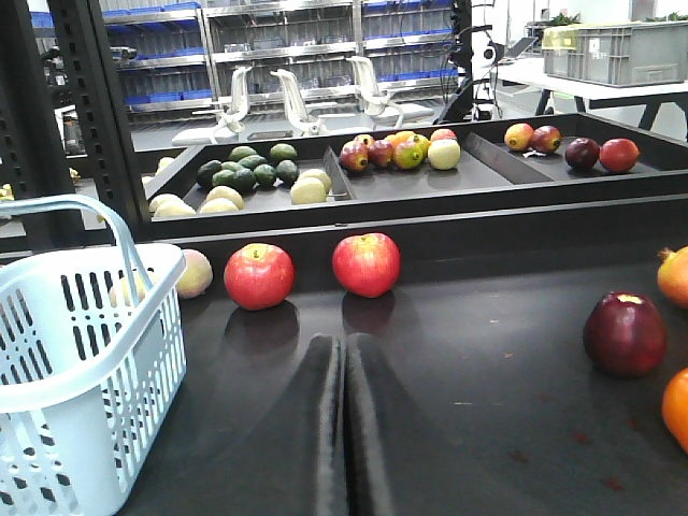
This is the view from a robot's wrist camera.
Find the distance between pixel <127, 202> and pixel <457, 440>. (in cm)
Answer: 64.3 centimeters.
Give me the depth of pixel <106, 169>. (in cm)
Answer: 83.9 centimeters.
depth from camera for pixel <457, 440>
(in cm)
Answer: 48.5 centimeters.
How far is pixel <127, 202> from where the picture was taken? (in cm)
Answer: 87.0 centimeters.
